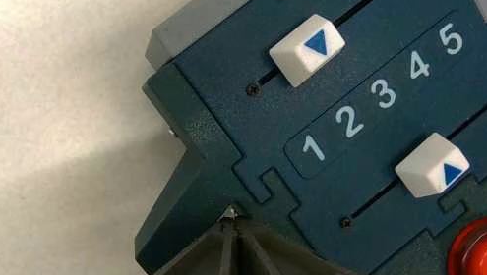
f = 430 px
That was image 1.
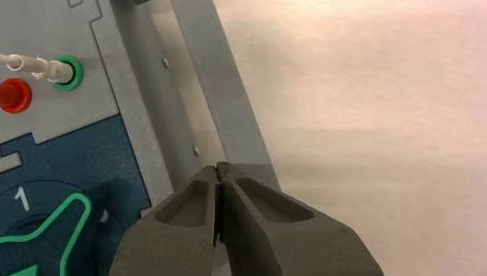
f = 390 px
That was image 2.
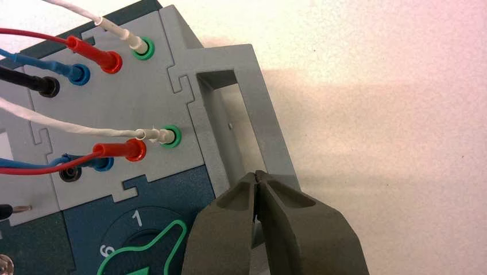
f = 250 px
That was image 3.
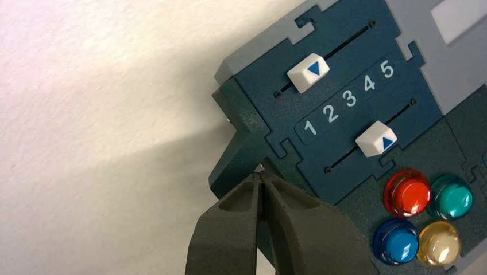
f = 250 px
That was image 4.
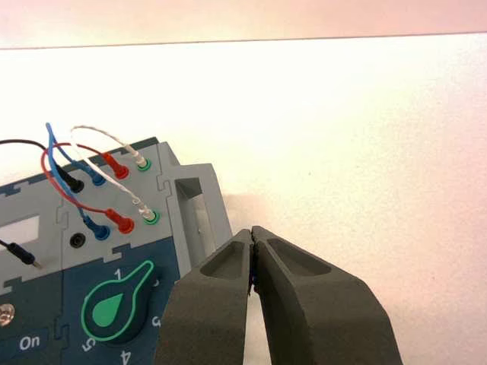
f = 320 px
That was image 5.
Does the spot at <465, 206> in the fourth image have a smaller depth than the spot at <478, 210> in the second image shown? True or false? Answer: true
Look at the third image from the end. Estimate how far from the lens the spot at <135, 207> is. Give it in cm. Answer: 14
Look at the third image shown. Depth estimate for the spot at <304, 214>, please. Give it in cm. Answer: 8
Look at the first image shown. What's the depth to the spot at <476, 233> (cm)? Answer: 16
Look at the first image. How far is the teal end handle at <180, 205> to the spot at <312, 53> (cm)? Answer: 6
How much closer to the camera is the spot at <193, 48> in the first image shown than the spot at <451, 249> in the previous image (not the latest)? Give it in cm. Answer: 3
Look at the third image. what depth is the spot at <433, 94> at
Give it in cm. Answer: 20
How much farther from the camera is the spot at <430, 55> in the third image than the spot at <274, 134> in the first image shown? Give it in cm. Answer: 6
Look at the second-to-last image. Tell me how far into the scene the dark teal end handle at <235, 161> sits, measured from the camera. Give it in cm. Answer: 14
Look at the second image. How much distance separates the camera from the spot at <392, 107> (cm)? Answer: 22
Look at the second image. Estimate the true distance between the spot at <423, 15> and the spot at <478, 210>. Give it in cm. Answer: 11
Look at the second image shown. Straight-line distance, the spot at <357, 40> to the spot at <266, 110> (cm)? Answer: 6
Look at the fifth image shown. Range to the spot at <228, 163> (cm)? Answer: 39
